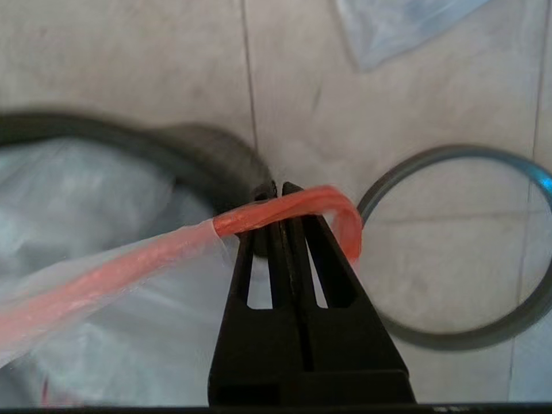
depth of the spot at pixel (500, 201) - 427 millimetres
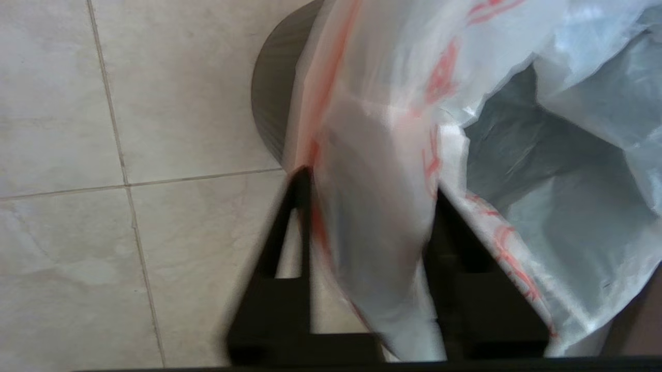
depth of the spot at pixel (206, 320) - 412 millimetres
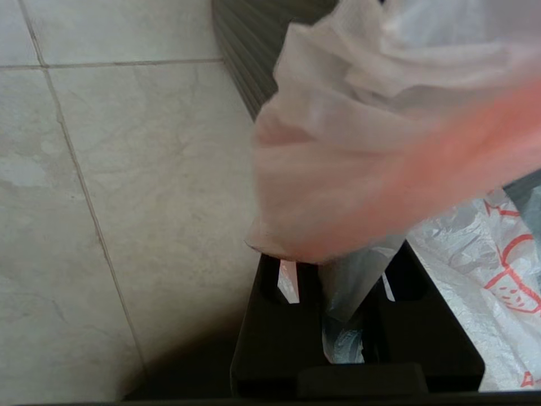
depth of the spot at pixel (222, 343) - 524 millimetres
